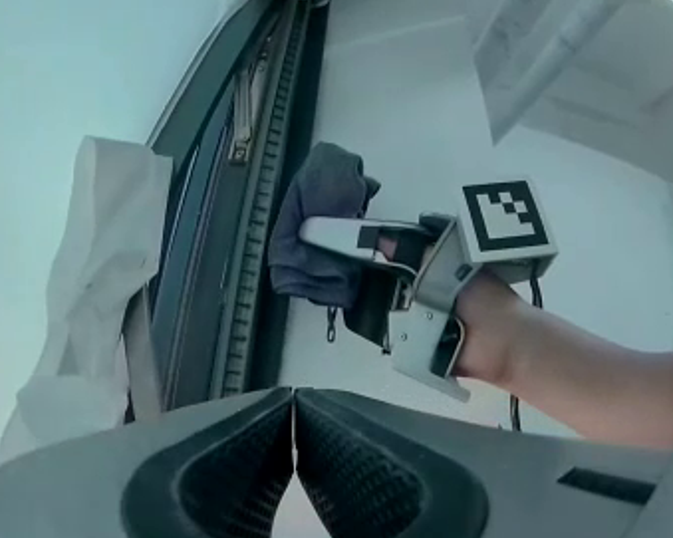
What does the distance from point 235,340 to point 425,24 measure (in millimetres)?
592

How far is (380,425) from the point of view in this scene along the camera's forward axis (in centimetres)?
8.2

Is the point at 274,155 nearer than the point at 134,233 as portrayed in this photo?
No

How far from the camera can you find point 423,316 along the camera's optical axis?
0.682ft

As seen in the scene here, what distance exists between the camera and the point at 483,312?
0.659 ft

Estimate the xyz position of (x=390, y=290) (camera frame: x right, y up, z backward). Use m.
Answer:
(0.044, -0.018, -0.248)

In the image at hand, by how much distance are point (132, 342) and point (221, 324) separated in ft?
0.316

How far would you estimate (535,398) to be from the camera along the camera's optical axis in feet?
0.641

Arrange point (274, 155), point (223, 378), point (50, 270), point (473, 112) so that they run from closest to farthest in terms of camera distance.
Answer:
point (50, 270) → point (223, 378) → point (274, 155) → point (473, 112)

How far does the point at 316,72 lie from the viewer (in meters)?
0.367

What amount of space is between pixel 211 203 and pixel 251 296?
0.118 m

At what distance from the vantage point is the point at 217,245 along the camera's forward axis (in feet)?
0.944

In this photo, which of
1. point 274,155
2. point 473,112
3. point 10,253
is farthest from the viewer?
point 473,112

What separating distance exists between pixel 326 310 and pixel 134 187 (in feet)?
0.753

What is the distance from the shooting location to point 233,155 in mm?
306

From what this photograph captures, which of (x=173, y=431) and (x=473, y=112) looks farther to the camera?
(x=473, y=112)

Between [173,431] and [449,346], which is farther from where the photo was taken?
[449,346]

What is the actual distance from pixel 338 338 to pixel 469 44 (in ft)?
1.763

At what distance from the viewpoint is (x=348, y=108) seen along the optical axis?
1.252ft

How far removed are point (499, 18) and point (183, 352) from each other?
3.464 ft

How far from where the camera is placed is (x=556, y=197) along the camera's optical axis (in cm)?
167.8

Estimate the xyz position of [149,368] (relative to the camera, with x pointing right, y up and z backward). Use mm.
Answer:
(-174, -99, -247)

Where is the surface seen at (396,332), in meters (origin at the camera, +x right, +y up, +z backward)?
(0.043, -0.045, -0.213)
